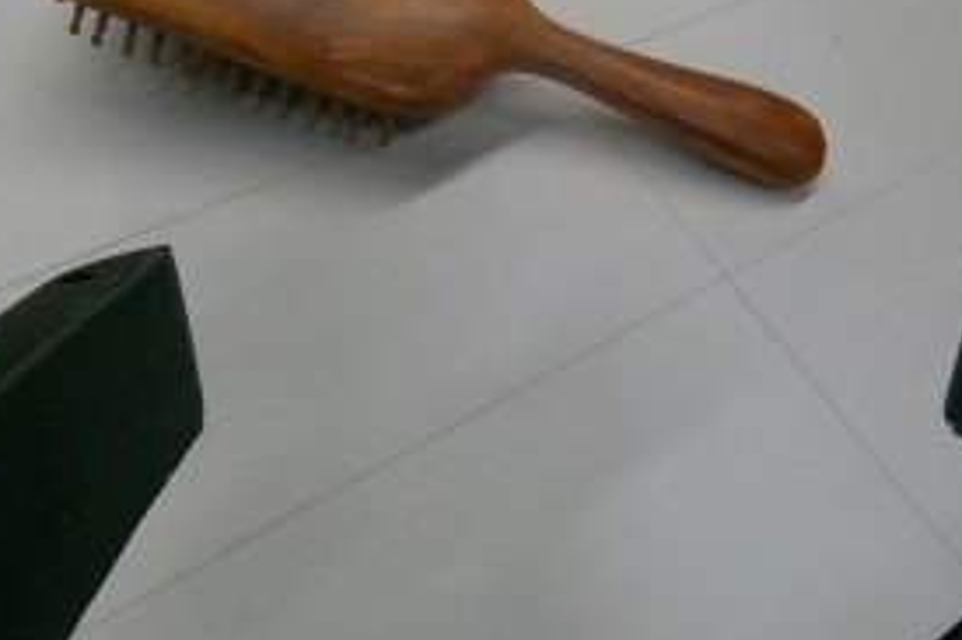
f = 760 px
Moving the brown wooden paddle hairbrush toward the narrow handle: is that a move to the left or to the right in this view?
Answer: Right.
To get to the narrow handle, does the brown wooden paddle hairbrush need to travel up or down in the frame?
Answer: Down.
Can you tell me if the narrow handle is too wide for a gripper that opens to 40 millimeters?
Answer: No.
